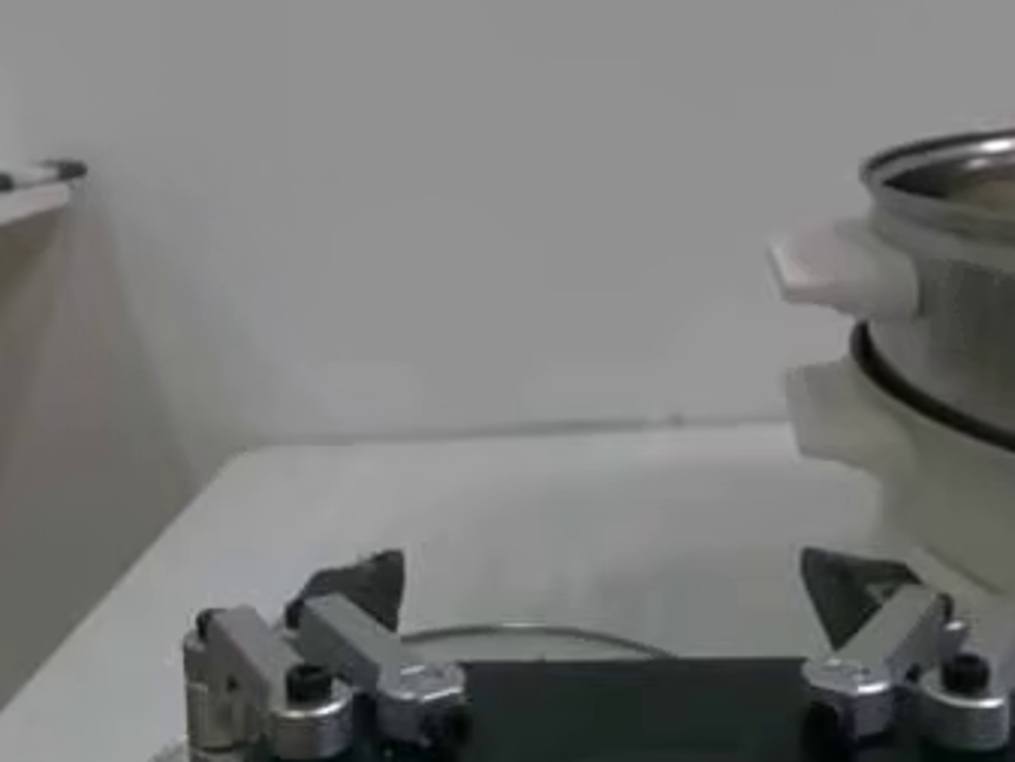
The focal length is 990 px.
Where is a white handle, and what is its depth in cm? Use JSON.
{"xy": [835, 266], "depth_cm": 35.0}
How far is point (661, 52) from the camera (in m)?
0.656
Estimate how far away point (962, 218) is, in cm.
30.6
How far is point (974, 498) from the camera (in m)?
0.325
